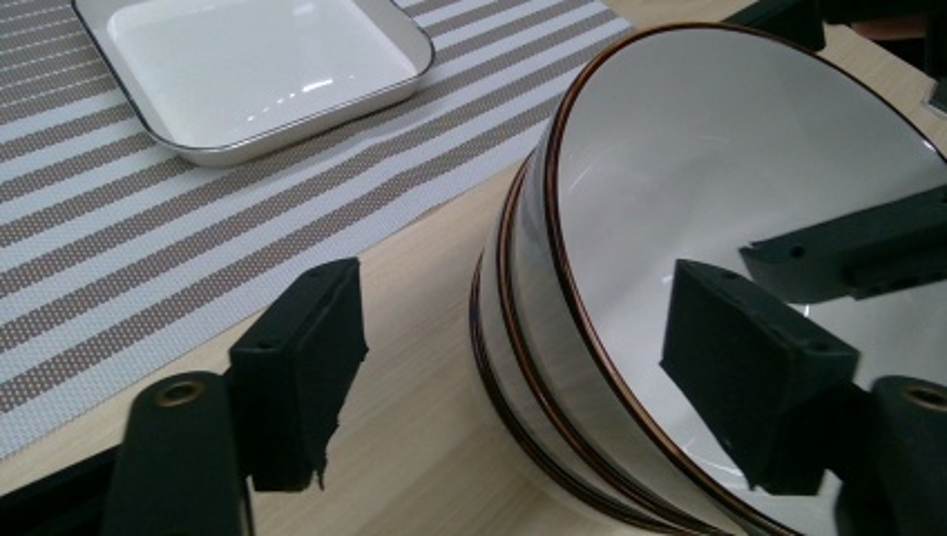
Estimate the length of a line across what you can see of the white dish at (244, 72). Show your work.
True size ≈ 14.4 cm
Edges: (119, 82), (416, 82)
Size in pixels = 416 - 119 = 297 px
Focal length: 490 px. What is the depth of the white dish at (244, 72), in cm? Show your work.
Distance from the camera = focal length × true size / size in pixels = 490 × 14.4 / 297 = 23.8 cm
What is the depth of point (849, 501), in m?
0.07
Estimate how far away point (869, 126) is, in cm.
12.7
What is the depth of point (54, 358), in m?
0.18
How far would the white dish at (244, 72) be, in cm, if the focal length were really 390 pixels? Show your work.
Distance from the camera = focal length × true size / size in pixels = 390 × 14.4 / 297 = 18.9 cm
